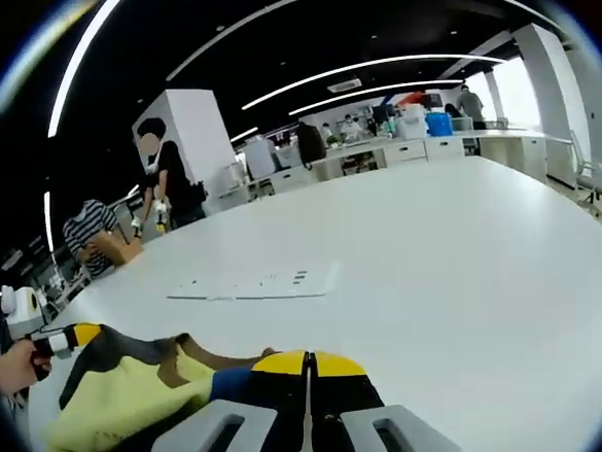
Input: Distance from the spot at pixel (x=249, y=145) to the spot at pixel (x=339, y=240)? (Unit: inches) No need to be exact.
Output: 86
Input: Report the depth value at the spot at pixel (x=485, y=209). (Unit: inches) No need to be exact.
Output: 10
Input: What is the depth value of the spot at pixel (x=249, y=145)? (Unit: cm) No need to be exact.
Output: 221
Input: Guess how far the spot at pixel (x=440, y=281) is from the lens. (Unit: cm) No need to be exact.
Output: 17
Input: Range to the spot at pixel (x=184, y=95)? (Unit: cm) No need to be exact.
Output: 238
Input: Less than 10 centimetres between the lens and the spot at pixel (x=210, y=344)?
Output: no
